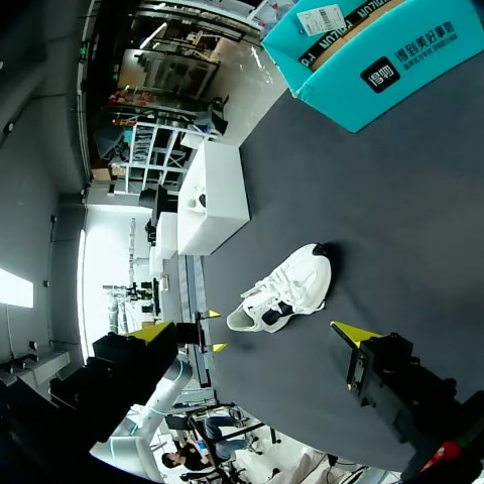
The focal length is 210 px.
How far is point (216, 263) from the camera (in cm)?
86.4
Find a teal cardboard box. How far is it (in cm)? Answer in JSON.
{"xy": [353, 85], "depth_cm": 21.7}
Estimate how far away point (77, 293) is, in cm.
327.9
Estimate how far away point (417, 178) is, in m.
0.233
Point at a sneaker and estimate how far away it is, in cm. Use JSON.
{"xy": [294, 289], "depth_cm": 36.7}
